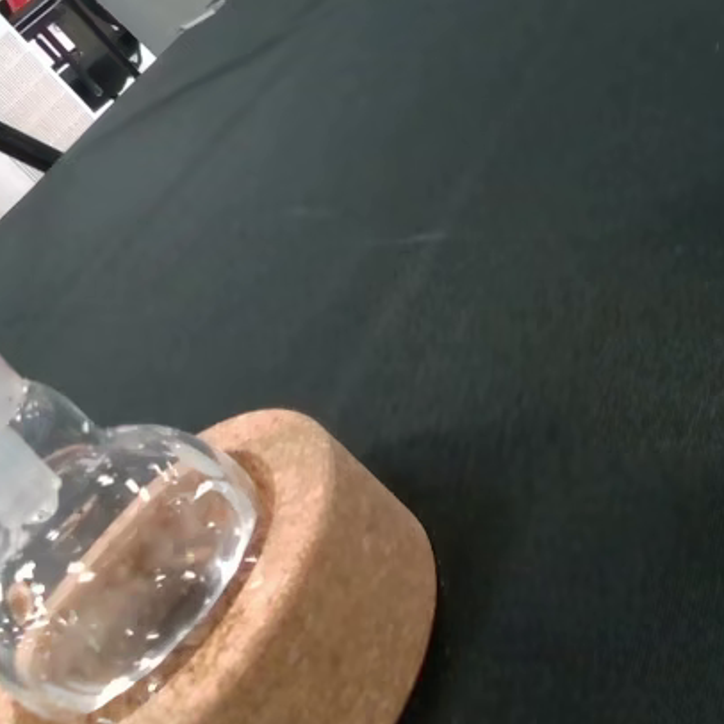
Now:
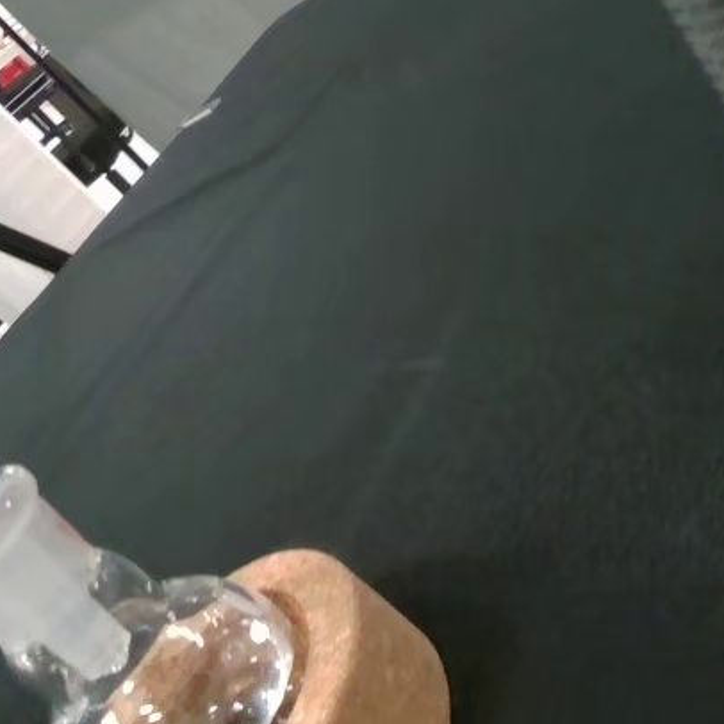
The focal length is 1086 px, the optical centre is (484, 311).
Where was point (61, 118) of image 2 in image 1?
[72, 45]
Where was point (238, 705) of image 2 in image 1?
[189, 573]
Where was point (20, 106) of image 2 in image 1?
[28, 26]
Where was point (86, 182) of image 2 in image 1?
[93, 107]
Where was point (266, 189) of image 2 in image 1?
[266, 79]
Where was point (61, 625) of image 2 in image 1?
out of view
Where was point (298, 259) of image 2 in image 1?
[295, 143]
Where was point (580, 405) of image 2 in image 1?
[598, 271]
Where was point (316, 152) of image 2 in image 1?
[320, 40]
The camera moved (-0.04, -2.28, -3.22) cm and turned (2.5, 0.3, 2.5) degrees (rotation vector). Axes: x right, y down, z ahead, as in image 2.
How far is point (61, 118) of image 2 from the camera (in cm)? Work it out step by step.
In image 1: (72, 45)
Lens distortion: small
Without the rotation = (72, 45) rotated by (-2.5, -0.3, -2.5) degrees = (59, 112)
Parallax in y = 112 - 118 = -6 px, too small to triangulate
Depth by eye: about 345.8 cm
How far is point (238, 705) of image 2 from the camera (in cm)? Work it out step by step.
In image 1: (189, 573)
Lens distortion: small
Without the rotation = (189, 573) rotated by (-2.5, -0.3, -2.5) degrees = (192, 637)
Parallax in y = 637 - 705 = -68 px
Pixels from centre = 637 - 311 = 326 px
Depth = (focal length * move down - pixels from centre * move ahead) / parallax = (1086 * (-2.28) - 326 * (-3.22)) / (-68) = (-2476.08 - (-1049.72)) / (-68) = -1426.36 / (-68) = 21.0 cm
